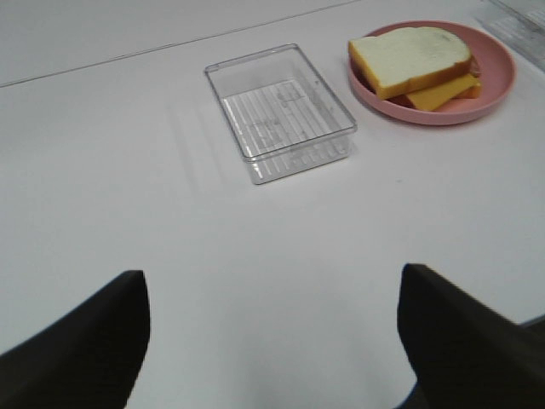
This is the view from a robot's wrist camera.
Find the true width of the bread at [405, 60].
I'd put it at 132 millimeters.
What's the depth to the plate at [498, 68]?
It's about 555 millimeters away.
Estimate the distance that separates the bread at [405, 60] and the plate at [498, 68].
They're about 133 millimeters apart.
